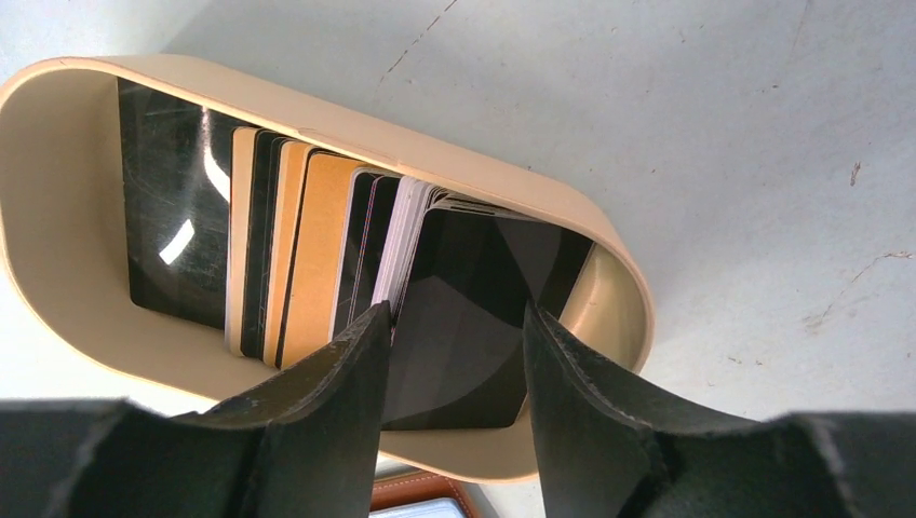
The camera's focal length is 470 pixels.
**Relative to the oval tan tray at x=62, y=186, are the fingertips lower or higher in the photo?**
lower

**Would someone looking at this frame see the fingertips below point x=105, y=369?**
no

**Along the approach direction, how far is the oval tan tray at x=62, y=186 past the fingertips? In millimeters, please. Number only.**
25

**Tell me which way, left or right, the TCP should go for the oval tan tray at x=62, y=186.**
left

